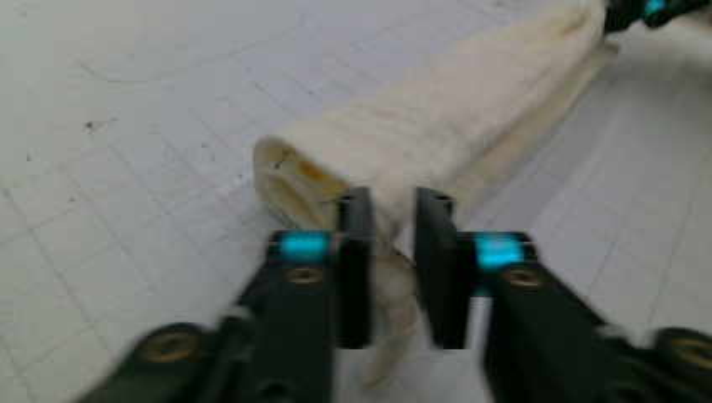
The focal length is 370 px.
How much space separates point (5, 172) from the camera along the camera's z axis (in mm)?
147

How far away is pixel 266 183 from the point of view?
13.9 centimetres

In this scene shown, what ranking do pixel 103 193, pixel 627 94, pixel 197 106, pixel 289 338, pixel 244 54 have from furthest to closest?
pixel 627 94 → pixel 244 54 → pixel 197 106 → pixel 103 193 → pixel 289 338

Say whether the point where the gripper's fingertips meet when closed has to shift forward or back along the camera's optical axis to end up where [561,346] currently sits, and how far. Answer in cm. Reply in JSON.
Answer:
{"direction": "back", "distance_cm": 6.2}

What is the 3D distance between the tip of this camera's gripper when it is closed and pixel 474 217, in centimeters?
7.3

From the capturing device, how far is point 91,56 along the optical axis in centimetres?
20.0

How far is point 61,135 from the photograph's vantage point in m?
0.16

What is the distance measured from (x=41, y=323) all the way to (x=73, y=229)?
0.04 m

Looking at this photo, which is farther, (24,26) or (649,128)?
(649,128)

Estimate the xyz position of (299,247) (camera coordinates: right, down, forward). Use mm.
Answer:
(-12, 10, 78)

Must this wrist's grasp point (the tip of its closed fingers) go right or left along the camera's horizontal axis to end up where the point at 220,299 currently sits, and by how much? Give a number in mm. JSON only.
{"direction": "left", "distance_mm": 58}

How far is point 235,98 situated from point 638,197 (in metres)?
0.23

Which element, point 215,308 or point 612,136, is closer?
point 215,308

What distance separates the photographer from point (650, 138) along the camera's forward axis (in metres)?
0.23

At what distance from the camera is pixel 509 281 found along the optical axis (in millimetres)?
67

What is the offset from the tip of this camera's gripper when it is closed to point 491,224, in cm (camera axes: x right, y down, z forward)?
(5.3, 0.3, 5.6)

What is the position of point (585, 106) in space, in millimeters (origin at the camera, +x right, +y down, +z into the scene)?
(155, -65, 246)

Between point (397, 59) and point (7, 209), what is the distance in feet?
0.71

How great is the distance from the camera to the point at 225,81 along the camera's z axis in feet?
0.67

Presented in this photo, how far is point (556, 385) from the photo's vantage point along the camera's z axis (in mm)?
46

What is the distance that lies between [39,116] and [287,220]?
0.13 m

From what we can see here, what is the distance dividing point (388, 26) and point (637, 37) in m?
0.25

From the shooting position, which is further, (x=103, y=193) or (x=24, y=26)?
(x=24, y=26)

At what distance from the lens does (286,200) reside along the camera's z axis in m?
0.14

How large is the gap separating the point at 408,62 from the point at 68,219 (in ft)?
0.68

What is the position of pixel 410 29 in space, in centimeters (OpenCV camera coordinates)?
(4.1, -13.1, 27.5)

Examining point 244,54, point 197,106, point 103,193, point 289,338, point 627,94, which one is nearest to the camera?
point 289,338
